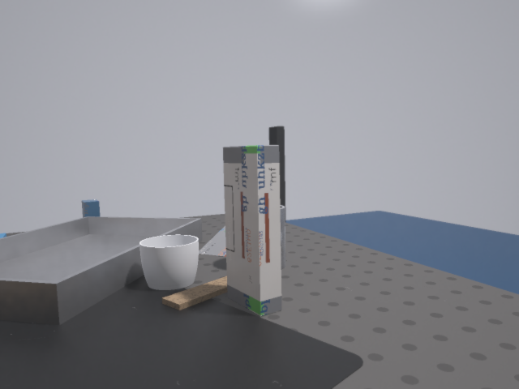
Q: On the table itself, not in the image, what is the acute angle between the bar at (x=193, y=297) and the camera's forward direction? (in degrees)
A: 41 deg.
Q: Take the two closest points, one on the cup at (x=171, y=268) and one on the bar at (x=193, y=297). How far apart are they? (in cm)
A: 2 cm.
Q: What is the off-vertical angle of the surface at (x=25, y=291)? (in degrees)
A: 0 deg.
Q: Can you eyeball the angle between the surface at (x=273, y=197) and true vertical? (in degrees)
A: 0 deg.
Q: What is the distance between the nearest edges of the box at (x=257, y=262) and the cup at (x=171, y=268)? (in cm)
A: 5 cm.
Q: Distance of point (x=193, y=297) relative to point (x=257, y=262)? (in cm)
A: 8 cm.
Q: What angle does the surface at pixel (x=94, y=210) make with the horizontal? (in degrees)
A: 90 deg.
